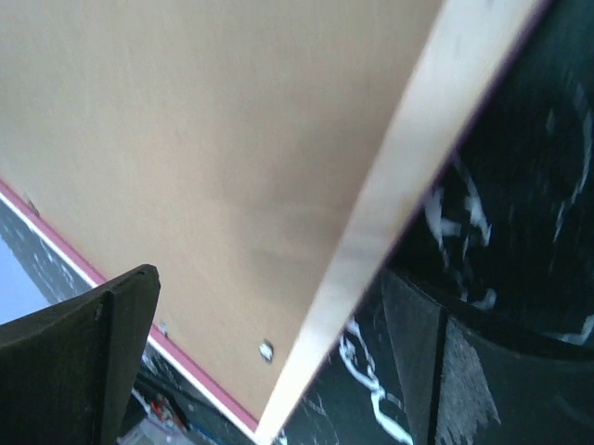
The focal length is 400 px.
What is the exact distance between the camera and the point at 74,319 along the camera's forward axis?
0.294ft

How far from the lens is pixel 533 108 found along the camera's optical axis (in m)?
0.095

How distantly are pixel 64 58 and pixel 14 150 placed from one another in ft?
0.580

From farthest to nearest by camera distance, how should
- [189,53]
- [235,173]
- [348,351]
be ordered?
[348,351] → [235,173] → [189,53]

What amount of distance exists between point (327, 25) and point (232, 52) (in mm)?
40

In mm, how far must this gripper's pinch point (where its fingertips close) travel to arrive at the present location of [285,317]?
63

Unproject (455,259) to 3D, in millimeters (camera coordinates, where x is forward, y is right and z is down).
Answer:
(131, 51, 12)

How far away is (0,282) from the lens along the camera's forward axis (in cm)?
70.4

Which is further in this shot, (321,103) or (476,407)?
(321,103)

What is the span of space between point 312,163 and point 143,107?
95 mm

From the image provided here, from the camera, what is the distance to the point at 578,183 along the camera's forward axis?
9.7 centimetres

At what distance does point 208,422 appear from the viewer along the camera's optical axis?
46.0 cm

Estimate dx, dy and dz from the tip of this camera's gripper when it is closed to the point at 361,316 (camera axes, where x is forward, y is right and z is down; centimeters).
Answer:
(2.9, 3.9, 2.2)

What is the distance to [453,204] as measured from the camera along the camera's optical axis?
12.1cm

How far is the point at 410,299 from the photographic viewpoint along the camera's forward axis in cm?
11.8

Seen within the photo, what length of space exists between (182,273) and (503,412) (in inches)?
8.55

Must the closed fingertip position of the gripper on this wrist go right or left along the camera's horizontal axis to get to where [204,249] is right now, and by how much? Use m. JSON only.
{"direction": "left", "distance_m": 0.040}

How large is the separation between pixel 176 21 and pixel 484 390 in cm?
14.8

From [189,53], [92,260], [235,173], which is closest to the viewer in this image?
[189,53]

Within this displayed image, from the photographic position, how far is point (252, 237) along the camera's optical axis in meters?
0.187

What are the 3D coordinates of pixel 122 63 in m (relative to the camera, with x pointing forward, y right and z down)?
(0.178, -0.078, -0.071)

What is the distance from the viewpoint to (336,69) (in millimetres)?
117

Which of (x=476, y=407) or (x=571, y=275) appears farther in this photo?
(x=571, y=275)

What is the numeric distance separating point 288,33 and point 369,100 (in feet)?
0.105

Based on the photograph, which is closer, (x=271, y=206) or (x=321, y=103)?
(x=321, y=103)

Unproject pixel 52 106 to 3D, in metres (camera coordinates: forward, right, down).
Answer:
(0.245, -0.152, -0.072)

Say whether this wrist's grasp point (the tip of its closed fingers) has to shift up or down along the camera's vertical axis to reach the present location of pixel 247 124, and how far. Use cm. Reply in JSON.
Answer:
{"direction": "up", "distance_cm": 5.6}
